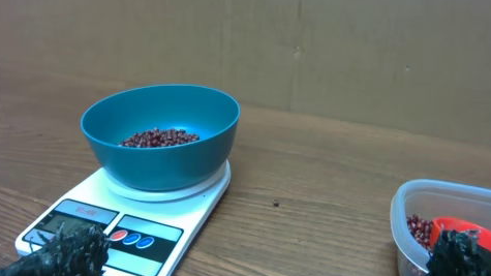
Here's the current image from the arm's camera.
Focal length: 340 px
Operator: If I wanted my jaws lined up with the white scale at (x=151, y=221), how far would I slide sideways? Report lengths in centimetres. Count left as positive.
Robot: 11.9
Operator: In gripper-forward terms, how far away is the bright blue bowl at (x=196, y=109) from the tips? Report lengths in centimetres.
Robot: 34.1
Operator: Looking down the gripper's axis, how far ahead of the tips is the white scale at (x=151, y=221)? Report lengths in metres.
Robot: 0.187
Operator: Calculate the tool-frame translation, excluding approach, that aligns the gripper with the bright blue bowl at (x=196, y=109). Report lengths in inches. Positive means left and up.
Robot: (4.0, -3.8)
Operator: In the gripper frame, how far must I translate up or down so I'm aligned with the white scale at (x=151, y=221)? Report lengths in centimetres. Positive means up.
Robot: -15.3
